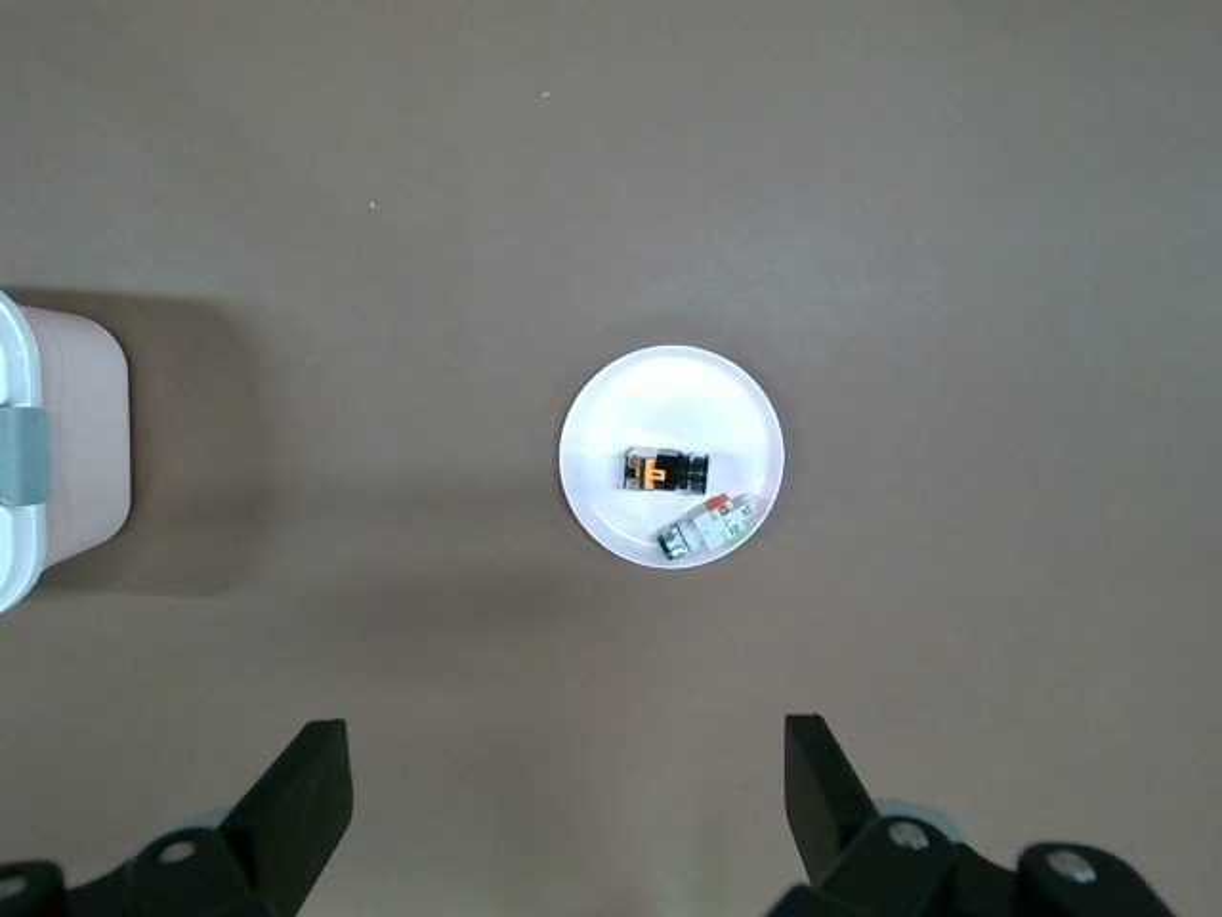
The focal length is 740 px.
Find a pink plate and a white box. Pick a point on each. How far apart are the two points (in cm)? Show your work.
Pink plate: pixel (611, 402), depth ≈ 61.8 cm
White box: pixel (39, 478), depth ≈ 49.0 cm
Difference across the image ≈ 38.8 cm
Depth difference = 61.8 - 49.0 = 12.8 cm
Distance = sqrt(difference across the image^2 + depth difference^2) = sqrt(38.8^2 + 12.8^2) = 40.9 cm
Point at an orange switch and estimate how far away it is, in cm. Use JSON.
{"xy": [663, 467], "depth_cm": 59.0}
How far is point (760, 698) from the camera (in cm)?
64.8
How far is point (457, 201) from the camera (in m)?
0.603
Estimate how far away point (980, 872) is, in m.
0.103
